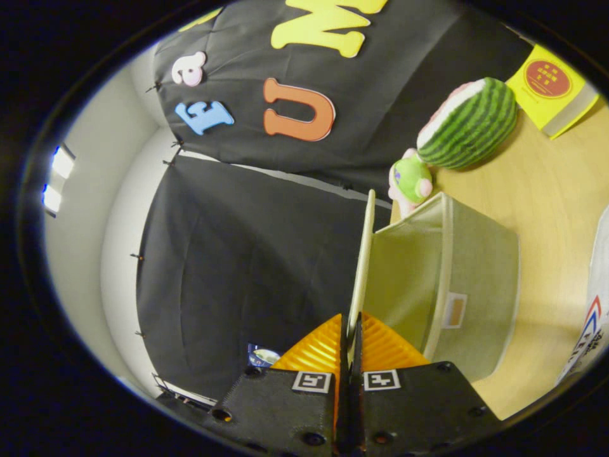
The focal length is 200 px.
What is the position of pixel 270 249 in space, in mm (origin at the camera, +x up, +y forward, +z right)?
(-127, 1075, -183)

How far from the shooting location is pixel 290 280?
105.5 cm

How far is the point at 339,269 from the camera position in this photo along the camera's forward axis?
1042 millimetres

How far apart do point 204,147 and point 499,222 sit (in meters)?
1.412

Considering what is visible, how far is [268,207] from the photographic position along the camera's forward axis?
1.095 metres

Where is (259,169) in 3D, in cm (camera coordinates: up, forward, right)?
(38.6, 112.0, -27.1)

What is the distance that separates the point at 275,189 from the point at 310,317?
822 millimetres

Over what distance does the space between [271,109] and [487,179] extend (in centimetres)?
75.9

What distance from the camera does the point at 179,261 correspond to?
1059mm

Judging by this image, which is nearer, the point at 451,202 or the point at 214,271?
the point at 451,202

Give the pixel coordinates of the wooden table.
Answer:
(559, 185)

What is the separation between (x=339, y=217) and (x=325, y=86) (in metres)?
0.748

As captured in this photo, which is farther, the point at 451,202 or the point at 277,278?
the point at 277,278

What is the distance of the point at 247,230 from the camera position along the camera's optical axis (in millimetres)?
1092

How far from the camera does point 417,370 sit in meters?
0.052

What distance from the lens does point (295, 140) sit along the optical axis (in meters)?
0.809

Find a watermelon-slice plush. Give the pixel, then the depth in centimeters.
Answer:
(468, 123), 21.3 centimeters

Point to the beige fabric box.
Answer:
(471, 285)

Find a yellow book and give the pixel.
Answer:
[551, 89]

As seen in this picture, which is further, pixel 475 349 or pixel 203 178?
pixel 203 178

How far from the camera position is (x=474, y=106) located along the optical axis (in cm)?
18.5
